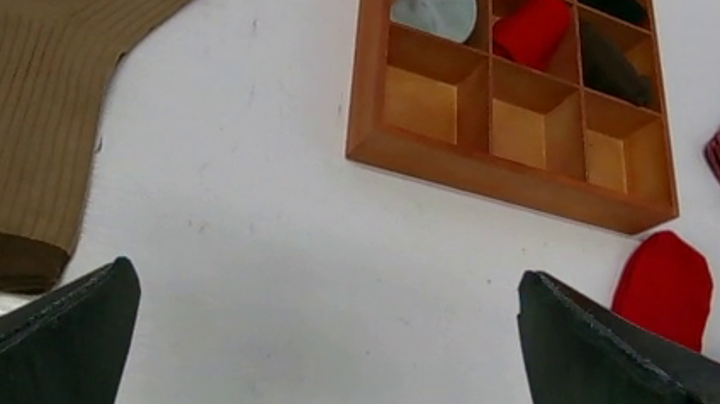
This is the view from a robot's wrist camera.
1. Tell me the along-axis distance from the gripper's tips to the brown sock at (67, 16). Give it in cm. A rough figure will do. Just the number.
27
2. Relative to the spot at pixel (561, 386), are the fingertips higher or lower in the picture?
higher
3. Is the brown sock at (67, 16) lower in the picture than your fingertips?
no
